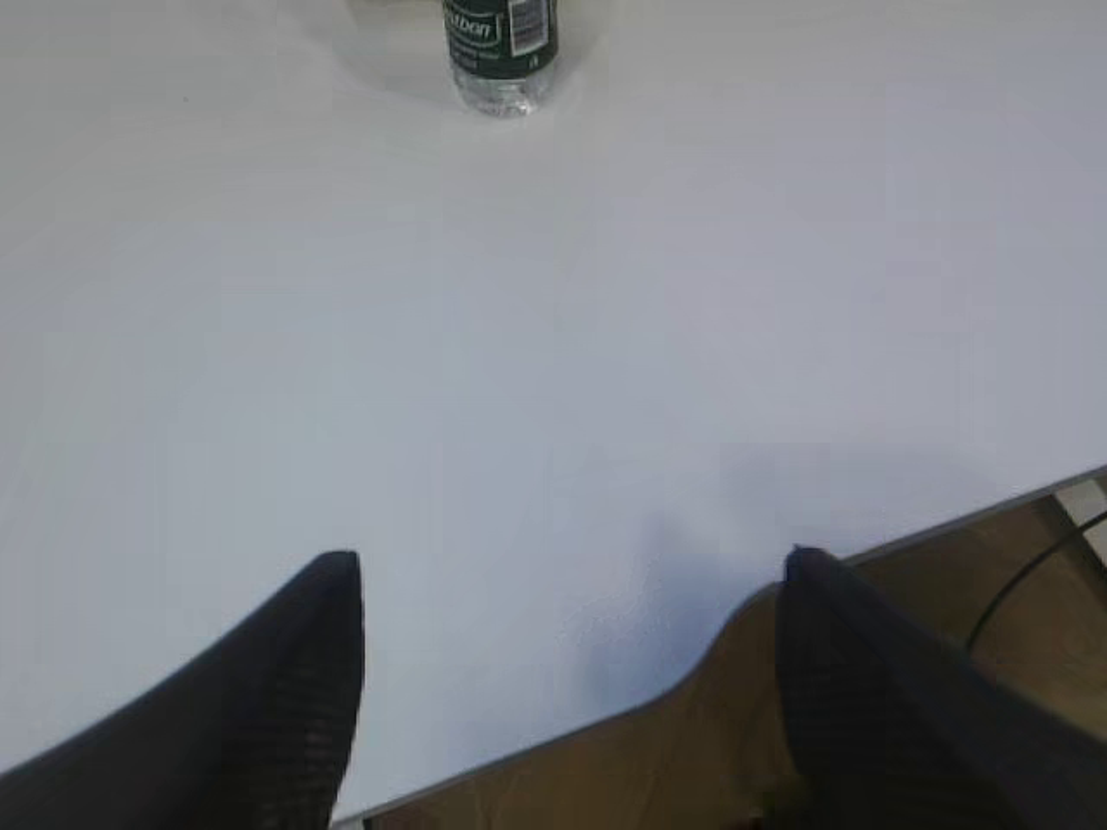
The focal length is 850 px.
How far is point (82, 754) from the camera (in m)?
0.07
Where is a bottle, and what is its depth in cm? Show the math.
Location: (502, 42)
Edge pixels: (452, 58), (554, 58)
Apparent size = 554 - 452 = 102 px
Real size: about 5.3 cm
Depth = focal length * real size / apparent size = 850 * 5.3 / 102 = 44.2 cm
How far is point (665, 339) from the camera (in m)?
0.39
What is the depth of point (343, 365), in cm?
38.8
